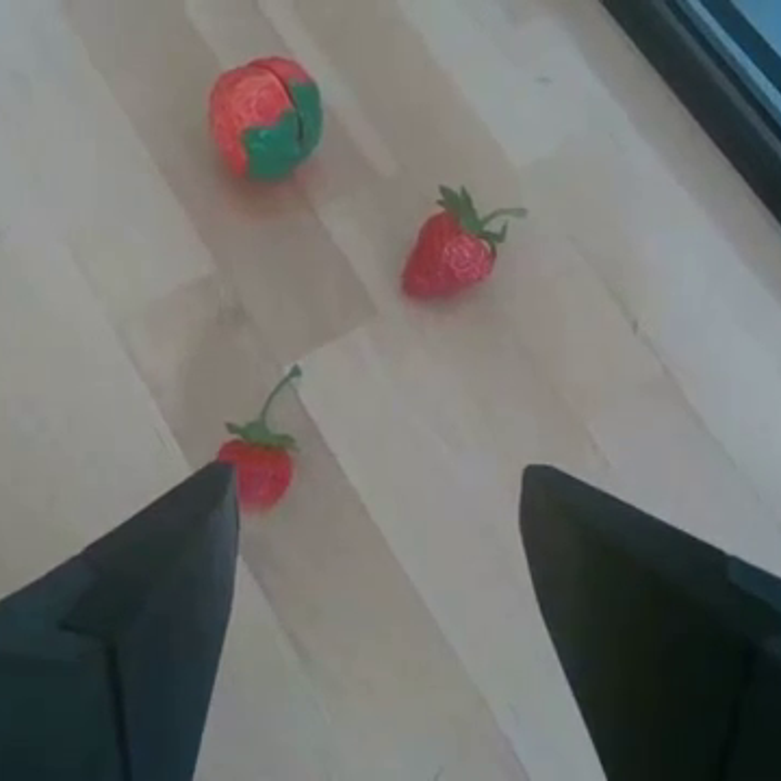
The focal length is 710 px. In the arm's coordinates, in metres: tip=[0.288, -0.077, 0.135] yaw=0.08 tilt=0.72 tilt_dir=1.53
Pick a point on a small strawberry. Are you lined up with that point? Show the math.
Small strawberry: at (259, 452)
Going straight down, the gripper lands at: (306, 592)
Offset right in the picture ≈ -0.018 m
Offset up in the picture ≈ 0.046 m
Picture right, in the arm's axes = (cos(yaw), sin(yaw)) = (cos(0.08), sin(0.08)) = (0.997, 0.080)
Picture up, in the arm's axes = (-sin(yaw), cos(yaw)) = (-0.080, 0.997)
Move = offset right · picture right + offset up · picture up = -0.018 · (0.997, 0.080) + 0.046 · (-0.080, 0.997) = (-0.022, 0.044) m
New position = tip + move = (0.288, -0.077) + (-0.022, 0.044) = (0.266, -0.033) m
Distance to move = √((-0.022)² + 0.044²) = 0.049 m
Lined up (within 0.02 m)? 0.049 ≥ 0.02, so no
